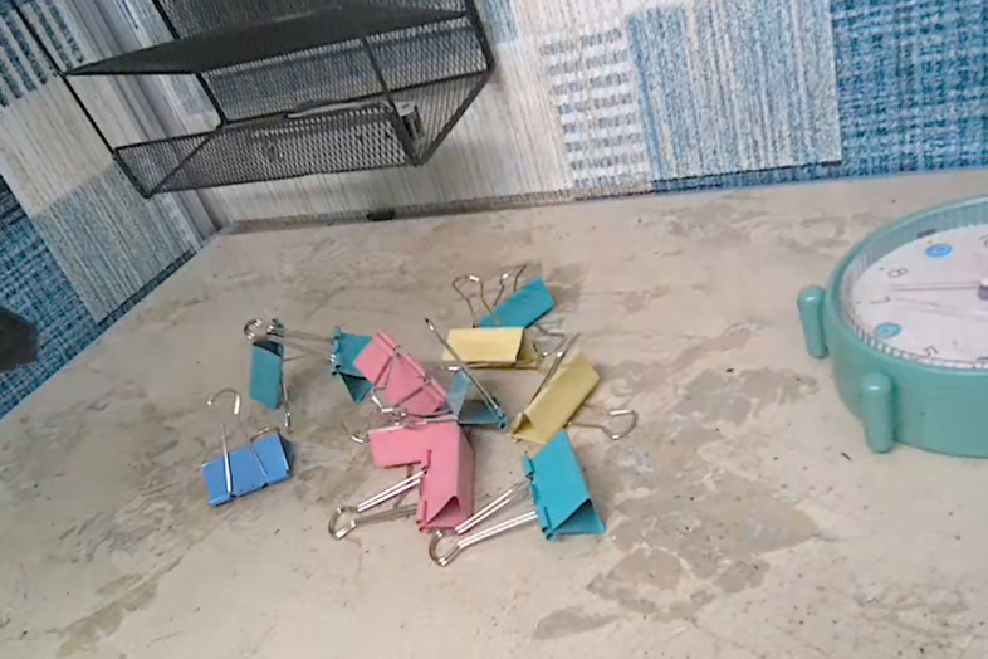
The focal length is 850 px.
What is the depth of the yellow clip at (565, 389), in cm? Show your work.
True size: about 5.4 cm
Endpoints: (526, 441), (587, 361)
Apparent size = sqrt((587 - 526)^2 + (441 - 361)^2) = 101 px
Depth = focal length * true size / apparent size = 850 * 5.4 / 101 = 45.4 cm
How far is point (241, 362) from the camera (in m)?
0.637
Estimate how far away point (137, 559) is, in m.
0.489
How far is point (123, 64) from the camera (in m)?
0.694
